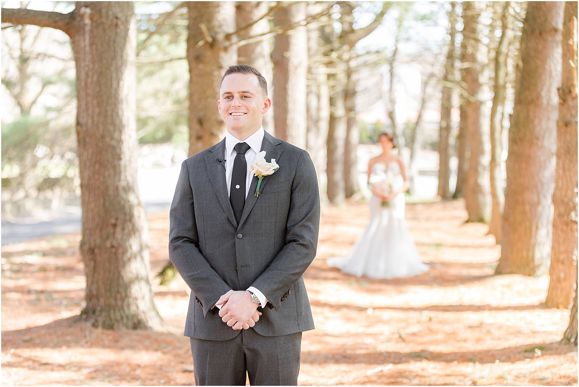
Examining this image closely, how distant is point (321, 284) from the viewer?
8984 millimetres

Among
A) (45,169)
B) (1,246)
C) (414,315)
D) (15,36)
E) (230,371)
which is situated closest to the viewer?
(230,371)

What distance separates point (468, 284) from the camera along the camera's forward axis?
8602 mm

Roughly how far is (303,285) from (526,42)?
644 cm

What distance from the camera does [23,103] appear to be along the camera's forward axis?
70.6ft

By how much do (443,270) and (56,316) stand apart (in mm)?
6364

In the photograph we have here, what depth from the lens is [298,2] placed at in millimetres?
6629

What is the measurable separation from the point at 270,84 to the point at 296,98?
5.10 feet

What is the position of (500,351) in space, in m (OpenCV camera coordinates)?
(1.97, 1.47, 5.30)

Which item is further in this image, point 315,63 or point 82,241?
point 315,63

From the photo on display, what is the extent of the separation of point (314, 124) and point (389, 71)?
19.8ft

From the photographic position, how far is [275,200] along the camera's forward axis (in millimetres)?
2811

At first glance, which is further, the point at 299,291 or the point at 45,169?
the point at 45,169

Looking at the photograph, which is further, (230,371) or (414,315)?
(414,315)

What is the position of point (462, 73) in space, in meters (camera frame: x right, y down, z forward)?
(5.59, -3.87, 18.38)

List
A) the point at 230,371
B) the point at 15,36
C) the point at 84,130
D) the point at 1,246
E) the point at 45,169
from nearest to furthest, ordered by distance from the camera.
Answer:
the point at 230,371, the point at 84,130, the point at 1,246, the point at 45,169, the point at 15,36

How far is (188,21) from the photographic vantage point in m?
7.22

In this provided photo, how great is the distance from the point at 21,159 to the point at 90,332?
1109 centimetres

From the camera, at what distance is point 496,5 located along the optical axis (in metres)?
11.7

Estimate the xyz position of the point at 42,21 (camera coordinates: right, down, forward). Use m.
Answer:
(-2.32, -1.61, 5.32)

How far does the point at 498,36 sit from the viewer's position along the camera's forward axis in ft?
43.7

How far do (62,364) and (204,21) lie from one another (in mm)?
4177

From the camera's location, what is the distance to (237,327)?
2.65 metres
